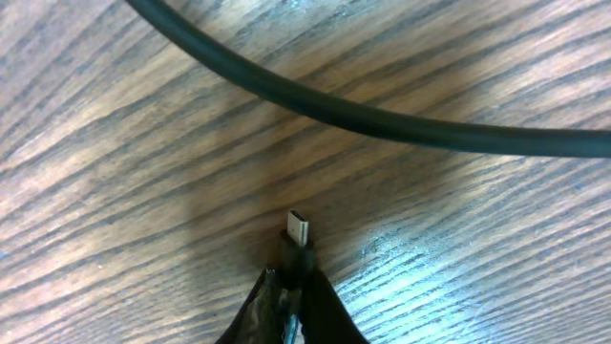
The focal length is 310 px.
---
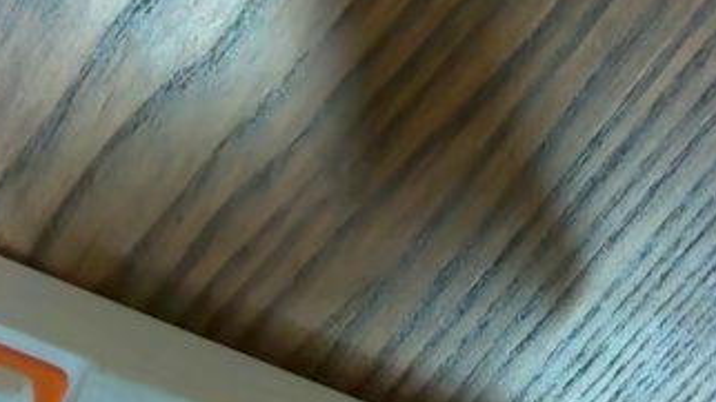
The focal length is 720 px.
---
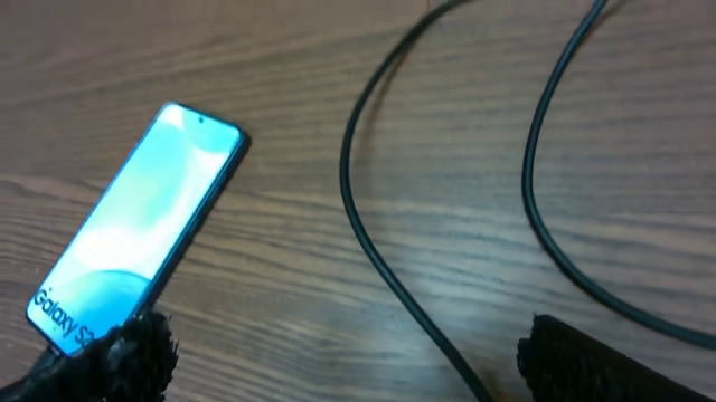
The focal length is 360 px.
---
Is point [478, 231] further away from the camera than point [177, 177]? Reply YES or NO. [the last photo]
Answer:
NO
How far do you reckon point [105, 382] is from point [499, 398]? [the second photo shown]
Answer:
about 6.6 centimetres
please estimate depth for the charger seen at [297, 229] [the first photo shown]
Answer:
about 8.9 centimetres
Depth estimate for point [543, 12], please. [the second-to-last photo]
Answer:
about 10.6 centimetres
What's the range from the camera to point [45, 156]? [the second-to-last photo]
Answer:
about 11.1 centimetres
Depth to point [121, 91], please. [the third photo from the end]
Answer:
about 8.2 centimetres
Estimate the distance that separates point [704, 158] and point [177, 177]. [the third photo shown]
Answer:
about 27.4 centimetres
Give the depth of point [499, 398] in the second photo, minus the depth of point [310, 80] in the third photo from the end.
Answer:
4.9 centimetres
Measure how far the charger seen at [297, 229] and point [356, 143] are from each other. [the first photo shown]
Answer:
about 3.0 centimetres
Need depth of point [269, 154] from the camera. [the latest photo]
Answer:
about 22.2 centimetres
